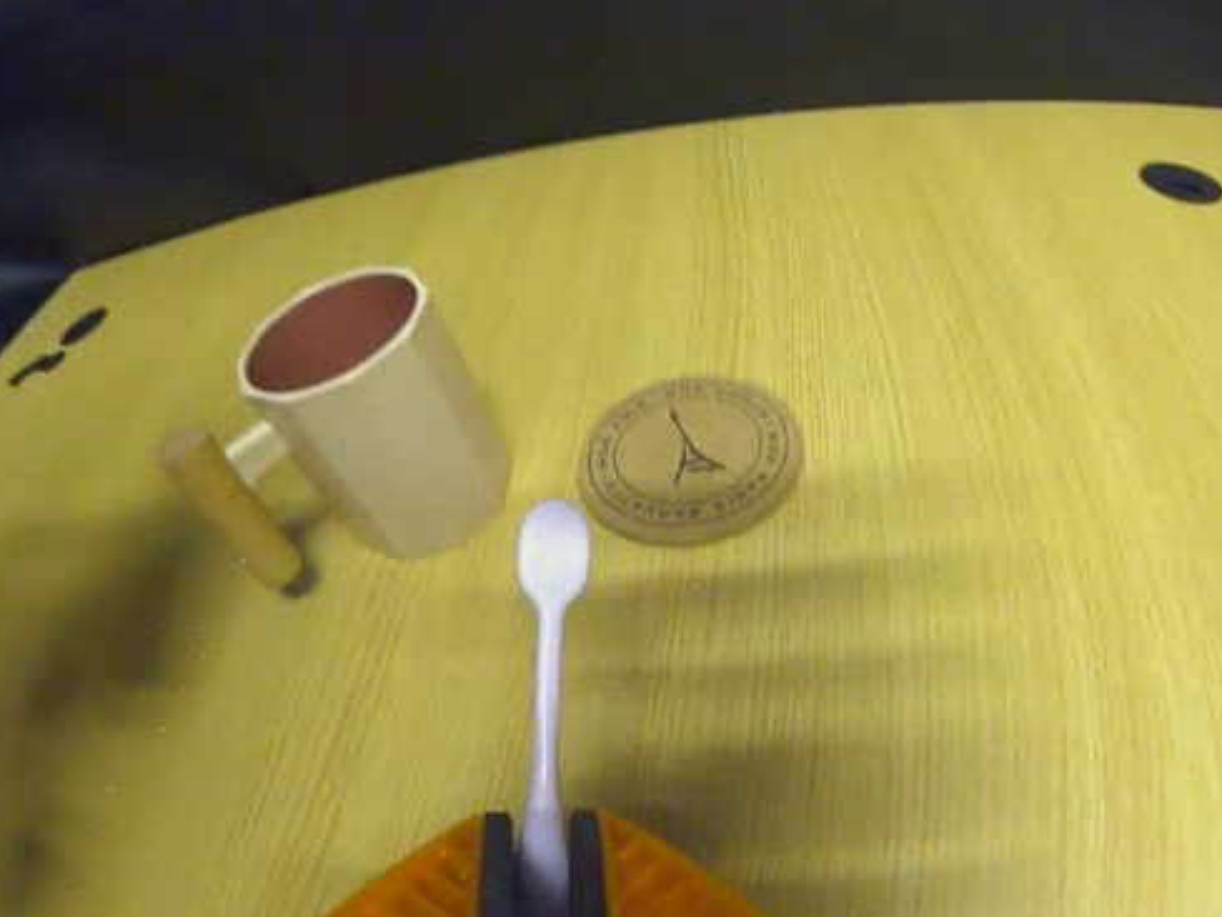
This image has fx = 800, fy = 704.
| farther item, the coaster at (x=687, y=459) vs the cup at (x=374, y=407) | the coaster |
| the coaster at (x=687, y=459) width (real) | 8.9 centimeters |
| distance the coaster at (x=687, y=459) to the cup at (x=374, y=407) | 12.6 centimeters |
